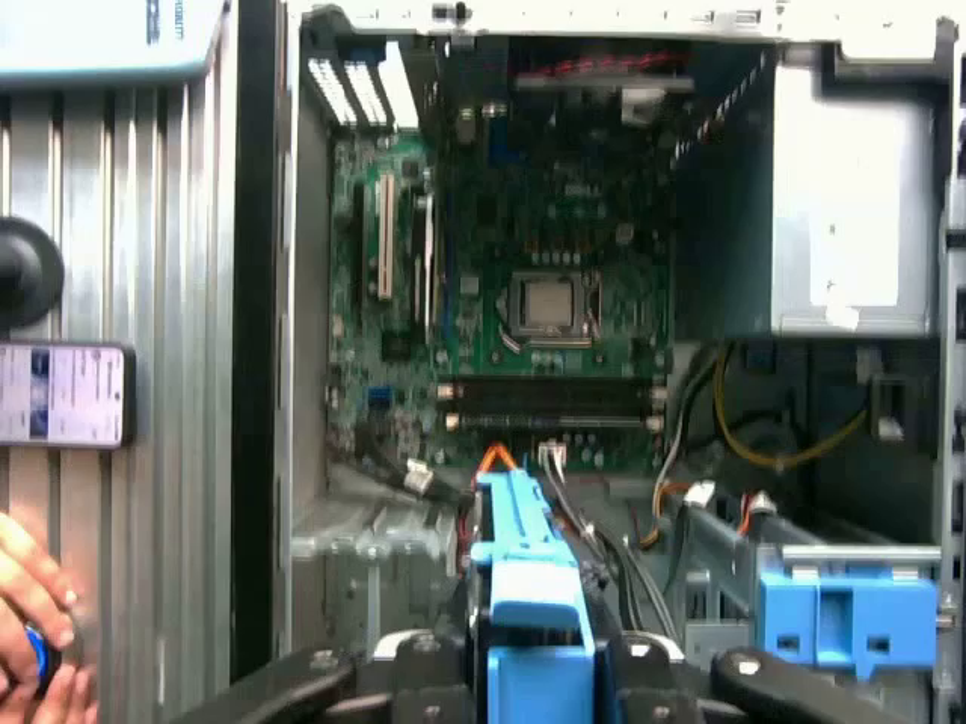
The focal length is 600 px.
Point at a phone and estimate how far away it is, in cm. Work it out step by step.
Pixel: (65, 392)
Edge pixels: (65, 447), (68, 343)
Apparent span = √((68 - 65)² + (447 - 343)²) = 104 px
True span ≈ 8.0 cm
Depth = focal length × true span / apparent span = 600 × 8.0 / 104 = 46.2 cm
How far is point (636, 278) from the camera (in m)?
0.44
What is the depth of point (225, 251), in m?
0.46
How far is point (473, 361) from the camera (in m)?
0.44
